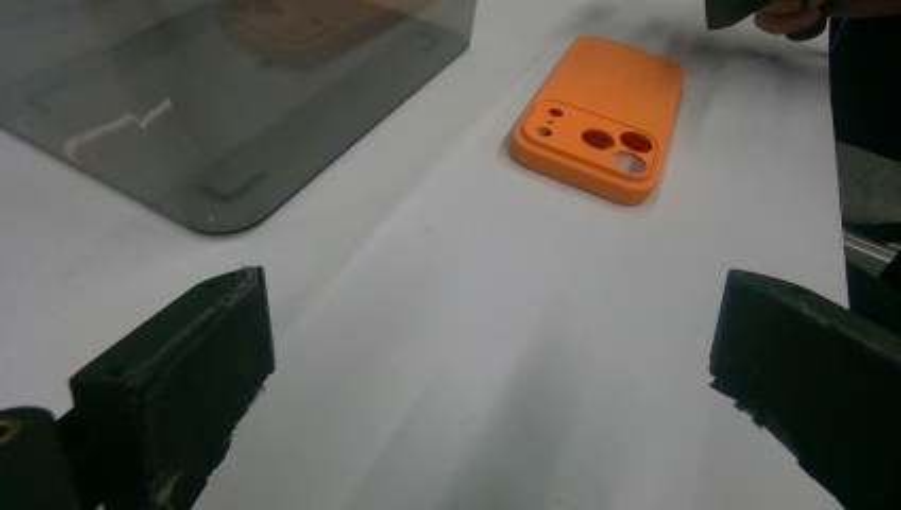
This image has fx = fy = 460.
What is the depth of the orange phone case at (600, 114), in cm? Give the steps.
Actual size ≈ 7.3 cm
Edges: (538, 91), (667, 140)
Size in pixels = √((667 - 538)² + (140 - 91)²) = 138 px
Depth = focal length × actual size / size in pixels = 460 × 7.3 / 138 = 24.3 cm
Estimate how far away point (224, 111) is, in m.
0.151
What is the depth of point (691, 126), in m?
0.274
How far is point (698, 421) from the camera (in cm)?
15.6
